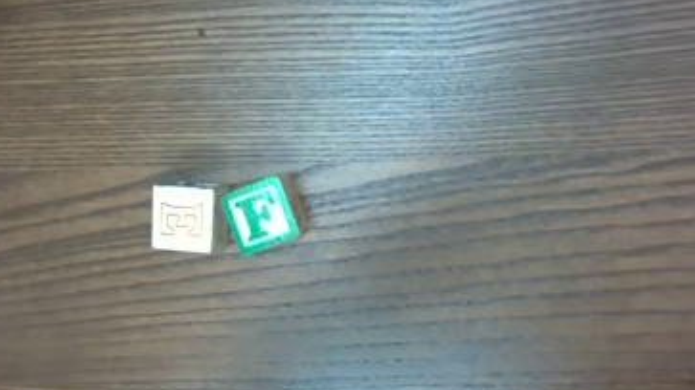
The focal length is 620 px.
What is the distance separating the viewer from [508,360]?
0.309 m

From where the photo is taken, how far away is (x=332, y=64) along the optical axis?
0.303m

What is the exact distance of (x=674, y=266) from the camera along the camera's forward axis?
0.299 metres

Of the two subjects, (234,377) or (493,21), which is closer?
(493,21)

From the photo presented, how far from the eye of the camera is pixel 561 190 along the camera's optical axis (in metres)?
0.300

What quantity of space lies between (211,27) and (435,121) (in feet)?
0.392

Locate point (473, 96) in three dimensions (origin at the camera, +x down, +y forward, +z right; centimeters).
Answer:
(-4.6, 29.9, 5.8)

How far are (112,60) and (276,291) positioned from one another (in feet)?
0.482

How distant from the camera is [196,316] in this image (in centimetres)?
31.9

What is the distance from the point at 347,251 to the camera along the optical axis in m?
0.310

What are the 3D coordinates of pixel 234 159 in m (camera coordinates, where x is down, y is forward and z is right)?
(-0.018, 0.311, -0.058)

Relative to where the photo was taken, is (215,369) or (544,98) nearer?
(544,98)

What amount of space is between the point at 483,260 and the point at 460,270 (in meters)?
0.012

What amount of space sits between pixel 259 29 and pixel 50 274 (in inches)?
6.83

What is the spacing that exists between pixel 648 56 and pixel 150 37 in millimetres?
235

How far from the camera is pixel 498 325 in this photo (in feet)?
1.009

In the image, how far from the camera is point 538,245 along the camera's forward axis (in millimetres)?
303

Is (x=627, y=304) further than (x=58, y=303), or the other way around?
(x=58, y=303)

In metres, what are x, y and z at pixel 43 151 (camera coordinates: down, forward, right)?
(-0.023, 0.318, -0.164)

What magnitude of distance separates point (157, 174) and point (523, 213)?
0.596 feet

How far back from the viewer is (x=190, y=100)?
1.017 feet
